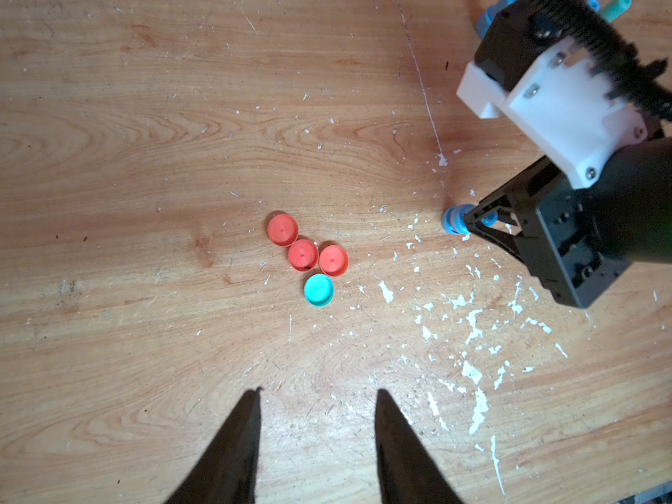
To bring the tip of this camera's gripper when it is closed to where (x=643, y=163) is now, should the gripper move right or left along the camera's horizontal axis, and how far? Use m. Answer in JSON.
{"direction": "right", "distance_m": 0.147}

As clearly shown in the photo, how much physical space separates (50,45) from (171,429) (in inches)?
12.04

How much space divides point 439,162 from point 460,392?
21.1 centimetres

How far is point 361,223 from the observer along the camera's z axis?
26.8cm

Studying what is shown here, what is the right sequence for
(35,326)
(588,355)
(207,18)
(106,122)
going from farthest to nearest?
(588,355) > (207,18) > (106,122) > (35,326)

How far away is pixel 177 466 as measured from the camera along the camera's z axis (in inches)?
8.32

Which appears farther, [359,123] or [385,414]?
[359,123]

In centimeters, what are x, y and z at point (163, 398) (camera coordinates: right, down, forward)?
(-13.5, 10.6, 21.2)

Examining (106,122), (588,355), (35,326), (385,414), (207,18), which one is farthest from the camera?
(588,355)

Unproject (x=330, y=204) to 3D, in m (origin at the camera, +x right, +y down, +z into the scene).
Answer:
(-0.006, -0.041, 0.261)

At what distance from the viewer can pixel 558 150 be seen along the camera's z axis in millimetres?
154

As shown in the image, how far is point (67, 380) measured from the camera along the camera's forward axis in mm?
196

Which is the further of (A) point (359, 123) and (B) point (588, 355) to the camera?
(B) point (588, 355)

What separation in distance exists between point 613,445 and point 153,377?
1.485 ft

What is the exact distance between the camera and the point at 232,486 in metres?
0.068

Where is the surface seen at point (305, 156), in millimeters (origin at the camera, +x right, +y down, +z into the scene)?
(-29, -83, 259)

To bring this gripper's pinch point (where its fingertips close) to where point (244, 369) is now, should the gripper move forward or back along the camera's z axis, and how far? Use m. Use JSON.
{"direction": "forward", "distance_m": 0.133}

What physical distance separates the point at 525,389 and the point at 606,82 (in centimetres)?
26.0

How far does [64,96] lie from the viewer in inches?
8.19

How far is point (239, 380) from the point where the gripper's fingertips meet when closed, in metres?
0.158

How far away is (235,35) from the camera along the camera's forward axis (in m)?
0.250

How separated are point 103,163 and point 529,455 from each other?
45.9cm

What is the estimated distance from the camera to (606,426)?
322 mm

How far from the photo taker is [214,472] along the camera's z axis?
6.2cm

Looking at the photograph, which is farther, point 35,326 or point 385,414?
point 35,326

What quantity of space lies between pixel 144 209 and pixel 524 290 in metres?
0.369

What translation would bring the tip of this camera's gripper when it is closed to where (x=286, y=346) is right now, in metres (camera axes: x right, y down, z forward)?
(-0.036, 0.027, 0.144)
